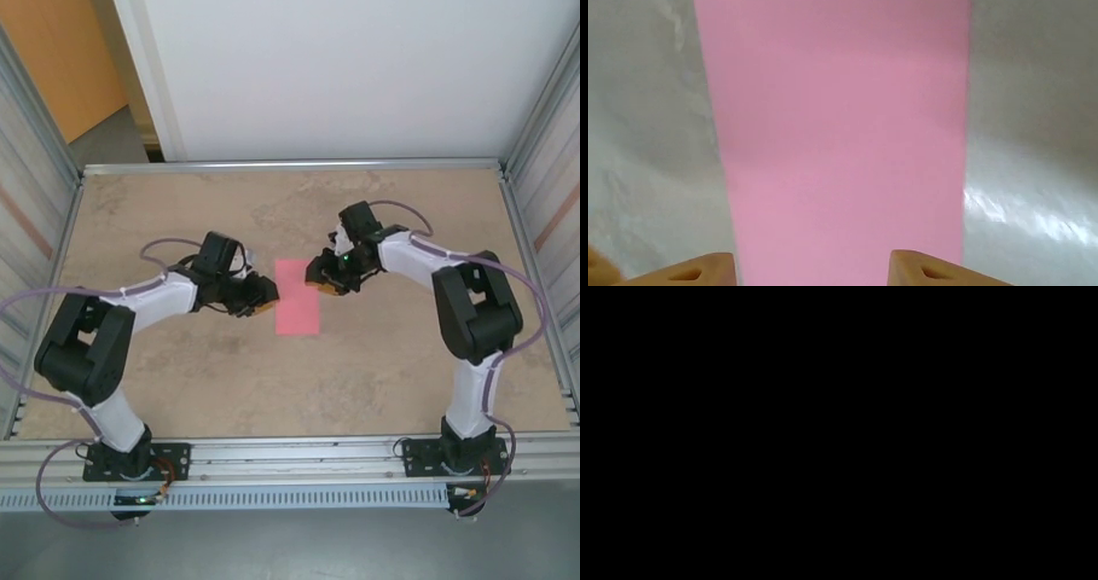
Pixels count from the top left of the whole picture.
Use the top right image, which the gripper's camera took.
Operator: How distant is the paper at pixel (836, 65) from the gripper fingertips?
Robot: 0.061 m
